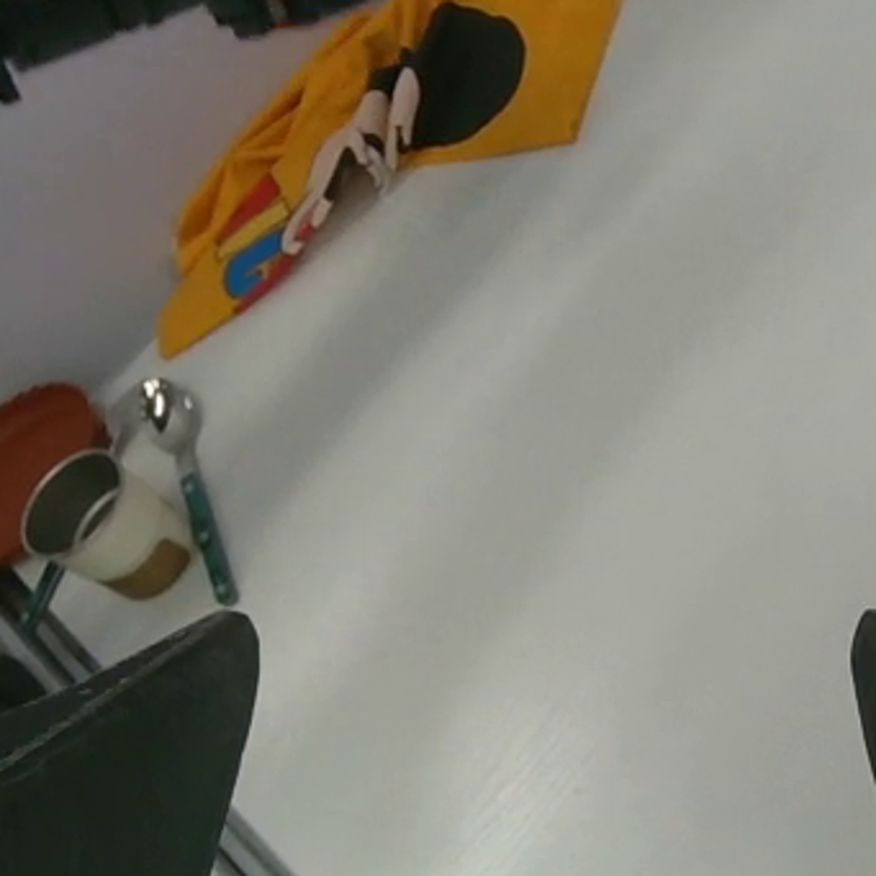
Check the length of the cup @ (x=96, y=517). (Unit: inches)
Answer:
4.1 in or so.
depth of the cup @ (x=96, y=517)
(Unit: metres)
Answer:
0.630 m from the camera.
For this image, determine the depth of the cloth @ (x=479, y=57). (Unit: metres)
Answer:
Depth: 0.819 m.
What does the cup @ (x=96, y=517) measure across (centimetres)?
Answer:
I'd say 6.9 cm.
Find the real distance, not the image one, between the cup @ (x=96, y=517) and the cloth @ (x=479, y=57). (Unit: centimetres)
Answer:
Looks like 47.2 cm.
